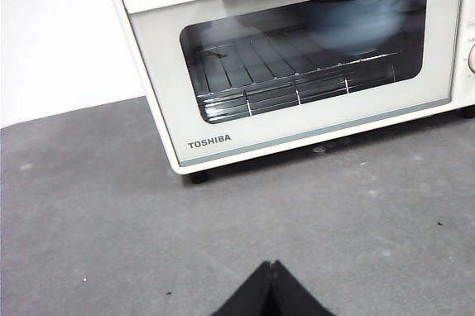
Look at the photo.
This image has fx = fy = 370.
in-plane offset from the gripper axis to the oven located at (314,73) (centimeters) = right: 4.0, up: 5.7
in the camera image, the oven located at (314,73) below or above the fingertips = above
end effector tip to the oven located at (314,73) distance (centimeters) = 27.4
